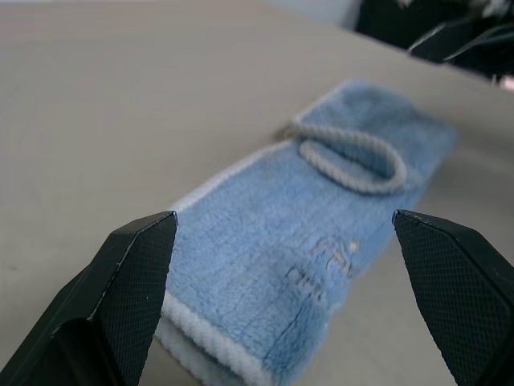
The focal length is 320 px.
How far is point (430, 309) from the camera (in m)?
0.082
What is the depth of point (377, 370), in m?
0.138
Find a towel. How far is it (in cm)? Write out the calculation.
Location: (321, 242)
Endpoints: (213, 177), (356, 276)
Apparent size = sqrt((356 - 213)^2 + (276 - 177)^2) = 174 px
Physical size ≈ 11.0 cm
Depth = focal length * physical size / apparent size = 320 * 11.0 / 174 = 20.2 cm
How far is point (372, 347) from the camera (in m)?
0.145
